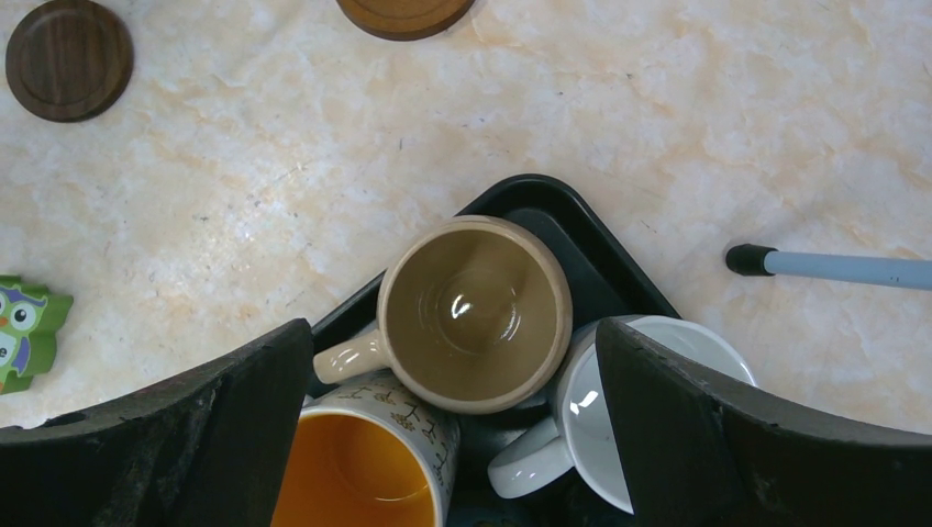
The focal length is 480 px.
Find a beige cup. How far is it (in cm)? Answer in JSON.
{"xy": [470, 335], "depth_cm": 29.4}
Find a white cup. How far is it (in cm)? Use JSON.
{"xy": [567, 441], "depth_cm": 20.9}
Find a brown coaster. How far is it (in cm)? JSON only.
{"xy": [69, 48], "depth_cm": 33.2}
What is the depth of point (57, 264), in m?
0.325
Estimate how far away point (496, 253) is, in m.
0.257
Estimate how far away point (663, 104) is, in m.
0.309
